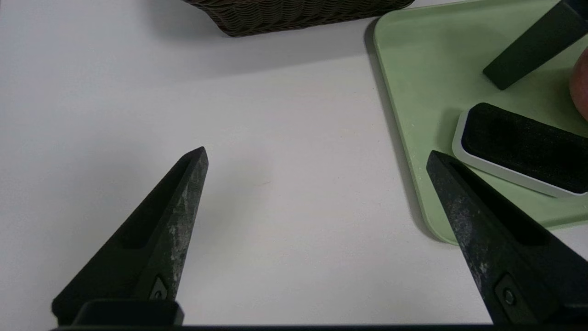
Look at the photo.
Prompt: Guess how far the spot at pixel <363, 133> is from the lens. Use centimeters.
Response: ~31.7cm

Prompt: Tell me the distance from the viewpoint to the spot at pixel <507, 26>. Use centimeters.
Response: ~35.2cm

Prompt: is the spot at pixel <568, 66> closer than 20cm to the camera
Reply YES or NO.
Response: NO

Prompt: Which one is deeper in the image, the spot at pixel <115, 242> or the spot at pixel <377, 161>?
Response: the spot at pixel <377, 161>

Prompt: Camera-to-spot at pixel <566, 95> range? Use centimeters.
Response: ~32.8cm

